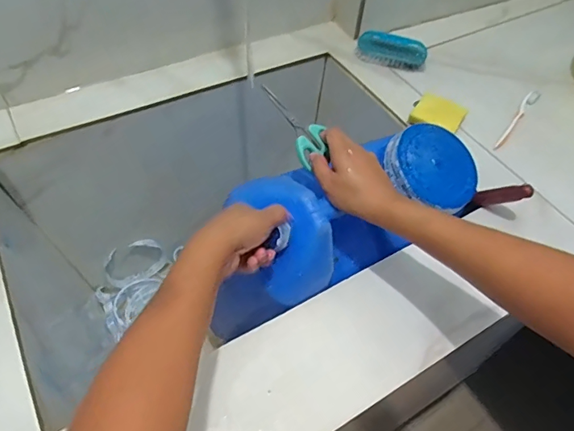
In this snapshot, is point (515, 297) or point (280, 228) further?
point (280, 228)

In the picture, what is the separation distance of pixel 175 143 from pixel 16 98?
251mm

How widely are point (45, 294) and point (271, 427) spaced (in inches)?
16.39

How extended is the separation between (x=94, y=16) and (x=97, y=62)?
0.225 ft

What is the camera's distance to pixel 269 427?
42.6 cm

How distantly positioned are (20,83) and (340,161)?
1.693ft

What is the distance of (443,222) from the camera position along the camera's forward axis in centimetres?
40.5

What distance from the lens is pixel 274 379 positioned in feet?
1.485

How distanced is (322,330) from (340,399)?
0.076 meters

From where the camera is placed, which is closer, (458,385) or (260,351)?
(260,351)

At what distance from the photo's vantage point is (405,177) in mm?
540

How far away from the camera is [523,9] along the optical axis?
0.935 meters

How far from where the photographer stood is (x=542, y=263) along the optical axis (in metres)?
0.350

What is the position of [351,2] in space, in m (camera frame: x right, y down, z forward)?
(0.117, -0.385, 0.798)

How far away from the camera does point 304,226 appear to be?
484 mm

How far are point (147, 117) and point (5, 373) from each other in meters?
0.457

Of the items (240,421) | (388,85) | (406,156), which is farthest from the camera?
(388,85)

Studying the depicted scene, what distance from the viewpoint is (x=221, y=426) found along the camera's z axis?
0.424m

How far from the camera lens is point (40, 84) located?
676 millimetres

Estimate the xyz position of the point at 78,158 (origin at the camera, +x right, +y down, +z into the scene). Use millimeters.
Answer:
(-351, -96, 742)

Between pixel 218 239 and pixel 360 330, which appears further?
pixel 360 330

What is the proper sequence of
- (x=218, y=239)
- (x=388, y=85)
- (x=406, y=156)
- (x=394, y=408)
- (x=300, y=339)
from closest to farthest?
(x=218, y=239) → (x=300, y=339) → (x=406, y=156) → (x=388, y=85) → (x=394, y=408)

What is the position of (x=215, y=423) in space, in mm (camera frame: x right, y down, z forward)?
(-69, 201, 426)
